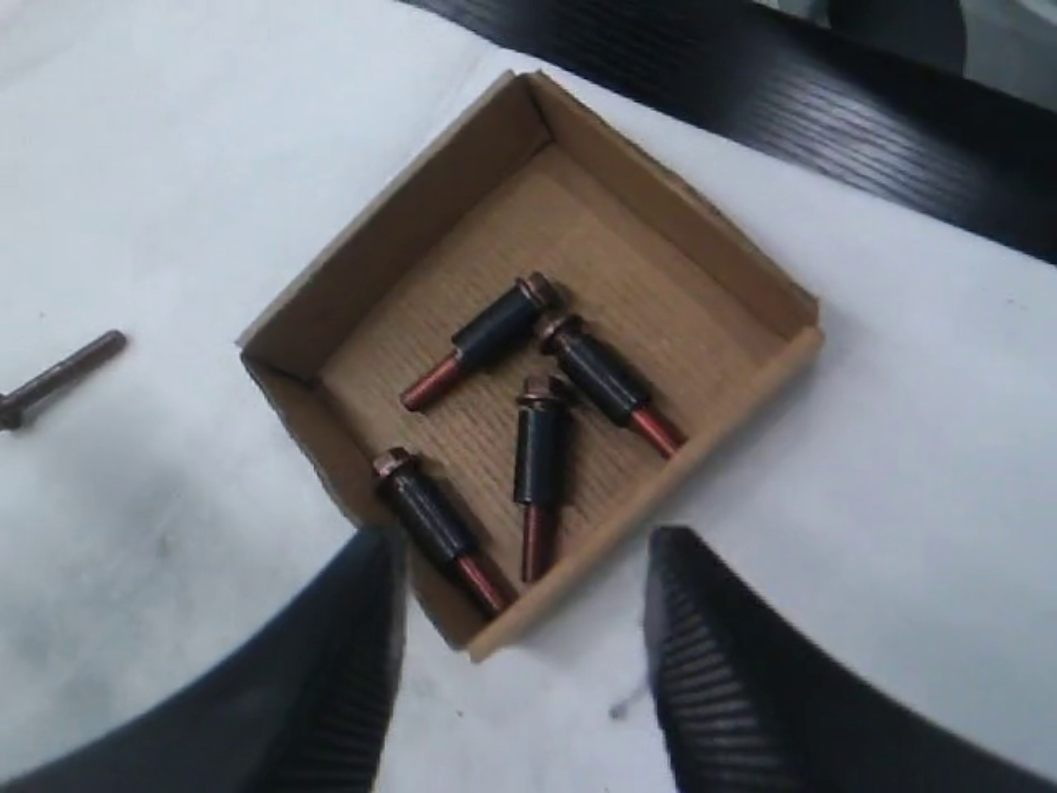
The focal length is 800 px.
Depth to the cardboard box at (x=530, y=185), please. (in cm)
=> Its depth is about 33.9 cm.
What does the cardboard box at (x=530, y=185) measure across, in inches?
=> Just about 6.5 in.
